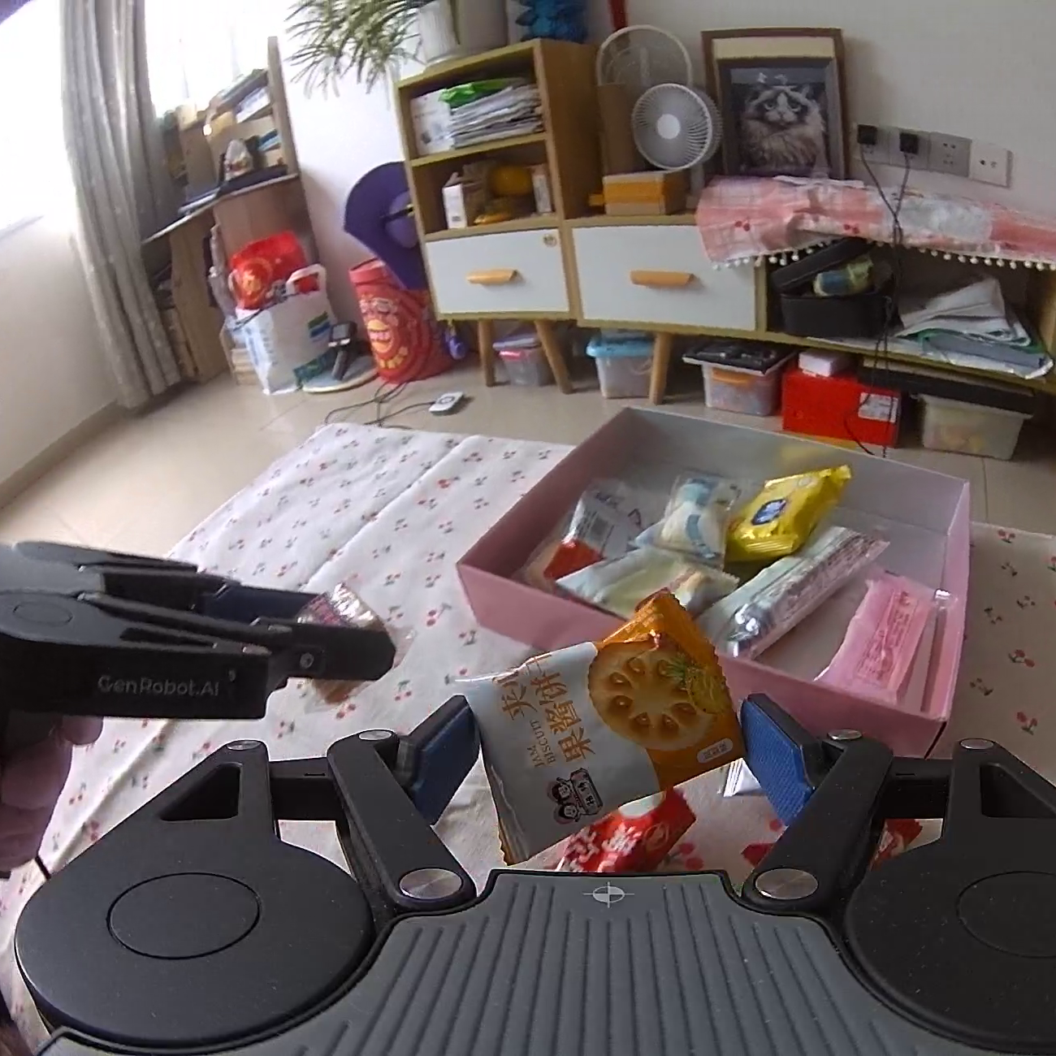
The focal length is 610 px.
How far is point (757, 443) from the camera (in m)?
0.395
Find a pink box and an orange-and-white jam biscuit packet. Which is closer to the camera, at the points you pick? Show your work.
Pink box: pixel (917, 508), depth ≈ 35.9 cm
Orange-and-white jam biscuit packet: pixel (592, 728), depth ≈ 12.5 cm
Depths: 12.5 < 35.9
Closer to the camera: orange-and-white jam biscuit packet
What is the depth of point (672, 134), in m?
0.937
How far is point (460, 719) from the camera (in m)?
0.117
